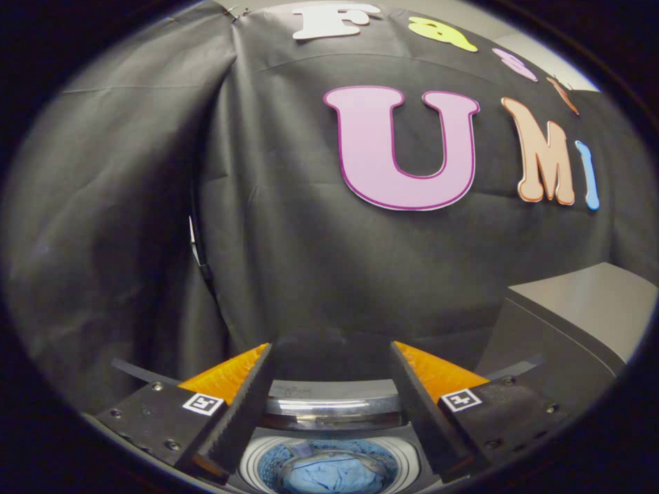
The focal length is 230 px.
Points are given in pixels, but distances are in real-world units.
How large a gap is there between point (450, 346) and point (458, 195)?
1.348ft

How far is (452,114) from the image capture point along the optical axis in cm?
32.4

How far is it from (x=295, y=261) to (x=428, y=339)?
0.367 m

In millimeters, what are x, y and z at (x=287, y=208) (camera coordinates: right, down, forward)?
(-77, -82, 413)

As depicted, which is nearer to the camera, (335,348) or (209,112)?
(209,112)

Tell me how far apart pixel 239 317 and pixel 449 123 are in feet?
1.986

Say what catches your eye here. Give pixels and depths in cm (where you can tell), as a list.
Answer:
- clear lid (331, 404)
- plain grey box (571, 323)
- black cloth wall (275, 260): 42.5 cm
- small toy-like washing machine (331, 441)

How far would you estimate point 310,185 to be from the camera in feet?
1.325

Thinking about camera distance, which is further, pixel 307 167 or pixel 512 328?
pixel 307 167

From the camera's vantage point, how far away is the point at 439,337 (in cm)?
45.6

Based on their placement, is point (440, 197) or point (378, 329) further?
point (378, 329)

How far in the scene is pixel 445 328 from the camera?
0.450m

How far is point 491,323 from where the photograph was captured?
0.438 m

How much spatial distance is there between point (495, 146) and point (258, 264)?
1.844 ft

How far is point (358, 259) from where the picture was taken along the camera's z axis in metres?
0.428

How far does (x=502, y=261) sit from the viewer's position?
1.324 ft

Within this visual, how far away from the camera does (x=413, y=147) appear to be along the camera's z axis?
14.45 inches

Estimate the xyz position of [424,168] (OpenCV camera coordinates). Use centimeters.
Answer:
(17.5, -17.1, 37.6)
